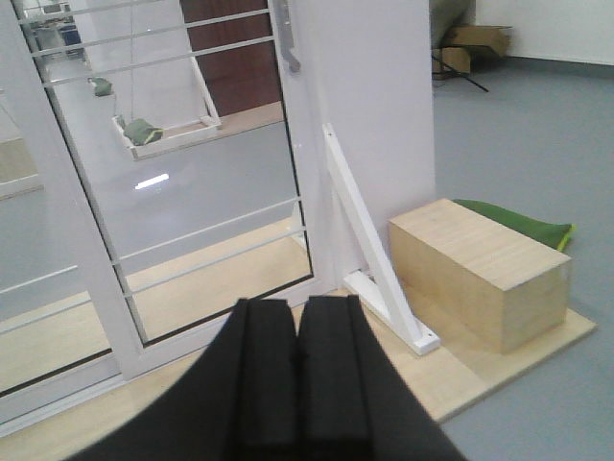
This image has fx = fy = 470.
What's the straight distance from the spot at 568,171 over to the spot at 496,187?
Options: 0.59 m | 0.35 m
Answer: 0.35 m
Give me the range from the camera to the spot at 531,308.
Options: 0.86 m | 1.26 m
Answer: 1.26 m
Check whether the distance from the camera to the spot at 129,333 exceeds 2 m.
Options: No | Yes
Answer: No
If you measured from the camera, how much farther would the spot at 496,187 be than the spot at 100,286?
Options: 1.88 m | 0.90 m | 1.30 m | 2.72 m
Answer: 0.90 m
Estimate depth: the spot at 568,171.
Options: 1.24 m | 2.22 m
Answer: 2.22 m
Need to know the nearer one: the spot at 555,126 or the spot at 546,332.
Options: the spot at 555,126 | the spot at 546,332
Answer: the spot at 546,332
